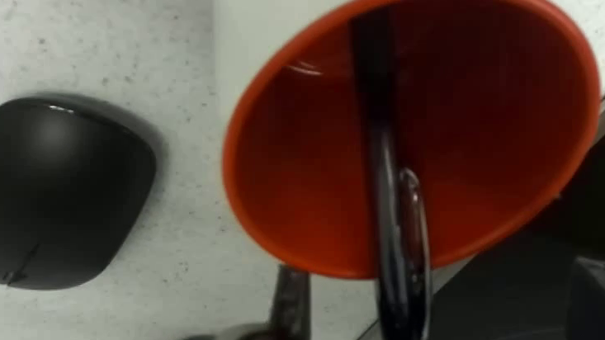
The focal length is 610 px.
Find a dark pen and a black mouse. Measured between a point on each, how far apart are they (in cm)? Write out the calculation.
Dark pen: at (390, 186), depth ≈ 15.6 cm
Black mouse: at (52, 194), depth ≈ 22.6 cm
Gap across the image ≈ 11.9 cm
Depth gap = 22.6 - 15.6 = 7.0 cm
Total distance = √(gap across the image² + depth gap²) = √(11.9² + 7.0²) = 13.8 cm
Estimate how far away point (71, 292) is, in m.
0.301
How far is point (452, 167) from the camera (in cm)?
16.8
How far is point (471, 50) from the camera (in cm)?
16.1
